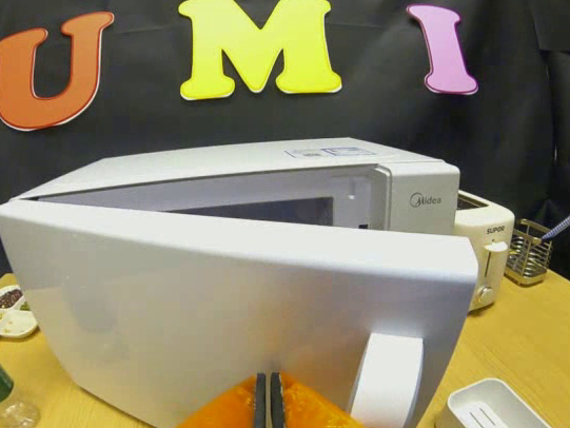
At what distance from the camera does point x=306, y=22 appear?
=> 63.0 cm
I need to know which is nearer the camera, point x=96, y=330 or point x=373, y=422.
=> point x=373, y=422
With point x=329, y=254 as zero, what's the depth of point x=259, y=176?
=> 14.1 cm
